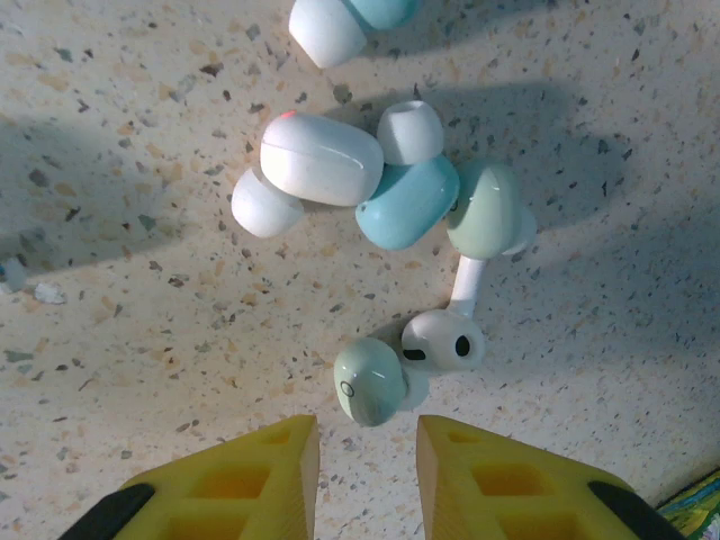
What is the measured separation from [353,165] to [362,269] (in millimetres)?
30

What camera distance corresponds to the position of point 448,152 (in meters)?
0.094

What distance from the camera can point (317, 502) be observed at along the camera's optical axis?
0.409 ft

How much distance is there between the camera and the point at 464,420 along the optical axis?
13.4 centimetres

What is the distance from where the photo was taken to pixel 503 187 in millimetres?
88

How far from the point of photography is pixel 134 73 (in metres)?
0.067

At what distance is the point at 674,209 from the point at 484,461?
0.357 ft

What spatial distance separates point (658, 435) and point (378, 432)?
0.149 meters

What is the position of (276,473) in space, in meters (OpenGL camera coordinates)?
(-0.013, -0.030, -0.067)

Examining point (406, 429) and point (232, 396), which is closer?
point (232, 396)

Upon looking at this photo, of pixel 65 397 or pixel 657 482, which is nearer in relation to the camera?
pixel 65 397

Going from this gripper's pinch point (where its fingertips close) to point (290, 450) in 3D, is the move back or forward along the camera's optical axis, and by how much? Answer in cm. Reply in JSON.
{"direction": "back", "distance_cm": 1.9}

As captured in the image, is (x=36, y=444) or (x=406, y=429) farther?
(x=406, y=429)

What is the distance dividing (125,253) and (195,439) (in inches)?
1.85

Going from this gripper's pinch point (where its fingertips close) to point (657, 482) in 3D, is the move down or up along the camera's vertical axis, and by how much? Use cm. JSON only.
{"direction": "down", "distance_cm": 6.8}

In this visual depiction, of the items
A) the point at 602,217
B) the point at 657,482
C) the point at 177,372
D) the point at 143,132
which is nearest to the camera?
the point at 143,132

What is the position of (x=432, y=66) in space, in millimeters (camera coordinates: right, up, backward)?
(14, 40, -85)

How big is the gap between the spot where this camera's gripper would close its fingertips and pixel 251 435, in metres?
0.026

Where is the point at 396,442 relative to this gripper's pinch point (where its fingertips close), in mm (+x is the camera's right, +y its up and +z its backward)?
(9, -14, -34)

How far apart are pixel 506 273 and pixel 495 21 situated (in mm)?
59

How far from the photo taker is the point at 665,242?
0.449 ft

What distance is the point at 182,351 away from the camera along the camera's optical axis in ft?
0.294

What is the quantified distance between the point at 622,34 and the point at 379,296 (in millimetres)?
81

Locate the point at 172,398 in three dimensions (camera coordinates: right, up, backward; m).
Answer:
(-0.040, -0.026, -0.093)

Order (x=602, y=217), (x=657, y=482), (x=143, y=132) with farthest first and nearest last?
(x=657, y=482) → (x=602, y=217) → (x=143, y=132)

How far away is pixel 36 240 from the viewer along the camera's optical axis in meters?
0.071

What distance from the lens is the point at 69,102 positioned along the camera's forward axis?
0.066 m
